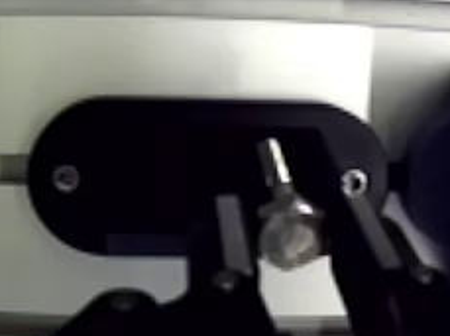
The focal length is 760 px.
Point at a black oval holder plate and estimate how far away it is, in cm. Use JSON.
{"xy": [148, 156], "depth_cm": 20.9}
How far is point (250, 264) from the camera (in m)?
0.145
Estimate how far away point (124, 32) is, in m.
0.214
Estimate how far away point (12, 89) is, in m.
0.216
